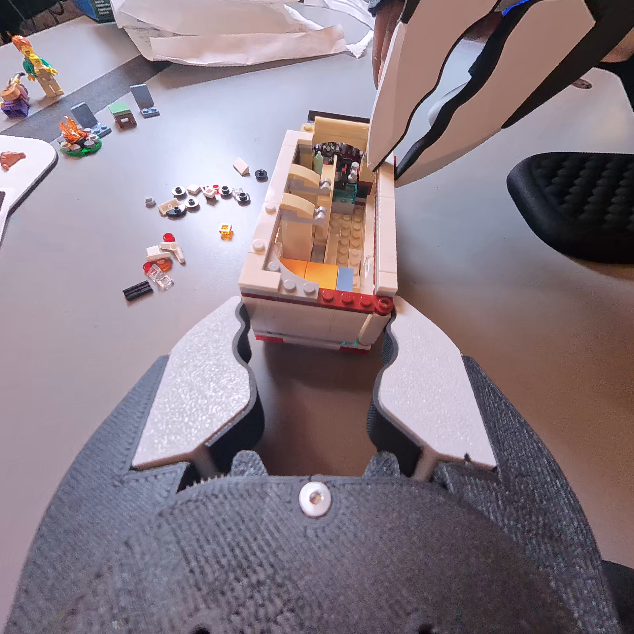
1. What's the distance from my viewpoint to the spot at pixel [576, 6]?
Depth: 10.4 centimetres.
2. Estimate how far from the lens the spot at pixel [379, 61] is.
14.4 centimetres.
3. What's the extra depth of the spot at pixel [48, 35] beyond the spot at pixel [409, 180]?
It's 19.1 centimetres deeper.
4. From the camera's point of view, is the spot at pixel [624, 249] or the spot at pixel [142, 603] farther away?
The spot at pixel [624, 249].
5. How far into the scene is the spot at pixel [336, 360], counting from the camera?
The spot at pixel [336, 360] sits about 16.4 centimetres away.
